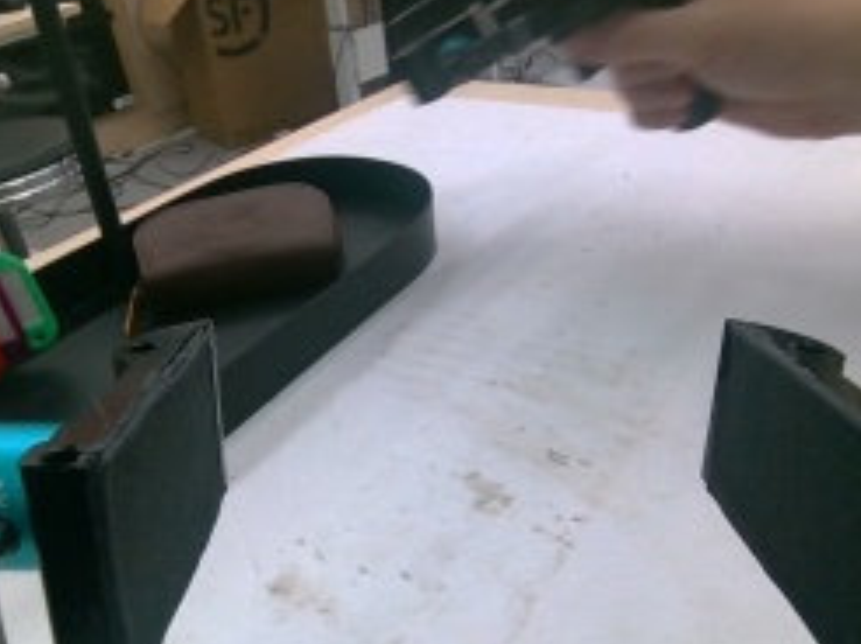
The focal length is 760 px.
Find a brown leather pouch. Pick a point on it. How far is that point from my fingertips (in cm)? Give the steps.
Where the fingertips would meet: pixel (464, 414), depth ≈ 11.4 cm
Brown leather pouch: pixel (243, 246), depth ≈ 38.9 cm
Forward = object depth - fingertip depth = 38.9 - 11.4 = 27.5 cm
Right of the fingertips ≈ -9.0 cm
Down from the fingertips ≈ -6.8 cm
Straight-line distance = √(forward² + right² + down²) = √(27.5² + (-9.0)² + (-6.8)²) = 29.7 cm
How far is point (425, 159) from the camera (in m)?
0.545
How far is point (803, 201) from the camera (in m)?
0.429
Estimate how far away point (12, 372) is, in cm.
36.1
